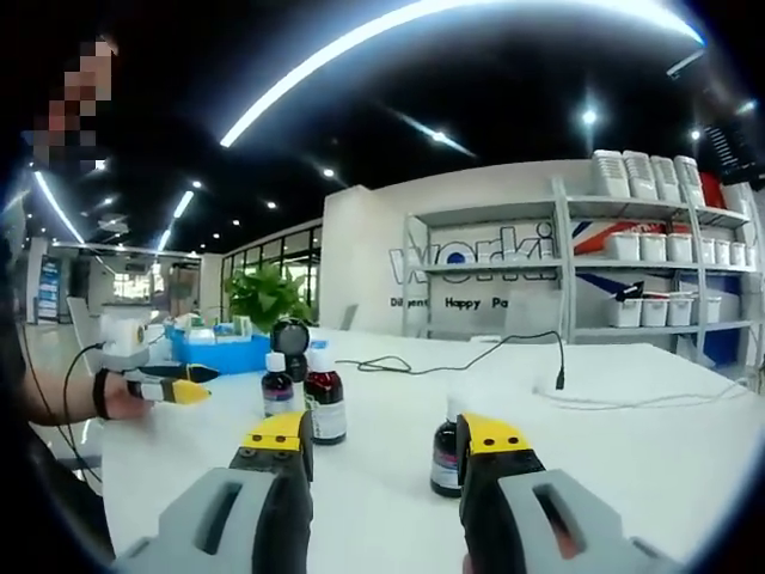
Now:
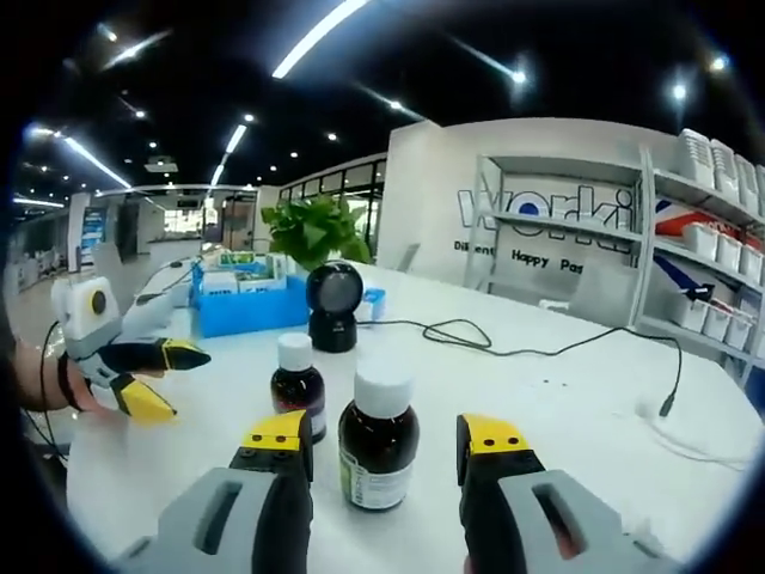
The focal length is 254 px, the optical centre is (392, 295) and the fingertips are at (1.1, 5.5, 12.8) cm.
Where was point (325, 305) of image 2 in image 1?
[284, 349]
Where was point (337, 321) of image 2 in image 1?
[293, 358]
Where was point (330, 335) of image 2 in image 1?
[289, 370]
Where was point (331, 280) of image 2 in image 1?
[286, 331]
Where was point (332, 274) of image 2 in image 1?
[287, 327]
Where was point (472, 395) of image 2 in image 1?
[395, 405]
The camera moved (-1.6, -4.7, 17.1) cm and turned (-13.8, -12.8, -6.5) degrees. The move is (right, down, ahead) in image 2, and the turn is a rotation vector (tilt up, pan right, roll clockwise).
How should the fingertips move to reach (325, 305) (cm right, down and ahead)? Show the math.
Same point in image 1: (284, 349)
Lens distortion: too large to triangulate
Depth ≈ 36.7 cm
Right of the camera ≈ -9.9 cm
Down from the camera ≈ 1.5 cm
Offset = (right, down, depth) - fingertips = (-9.9, 1.5, 36.7) - (1.1, 5.5, 12.8) = (-11.0, -4.0, 23.9) cm
Would the fingertips close on that exact spot? no
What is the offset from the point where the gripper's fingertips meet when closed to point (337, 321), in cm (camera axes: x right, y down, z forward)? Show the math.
Same point in image 1: (293, 358)
Lens distortion: too large to triangulate
Depth ≈ 37.6 cm
Right of the camera ≈ -8.3 cm
Down from the camera ≈ 3.9 cm
Offset = (right, down, depth) - fingertips = (-8.3, 3.9, 37.6) - (1.1, 5.5, 12.8) = (-9.4, -1.6, 24.8) cm
Would the fingertips close on that exact spot? no
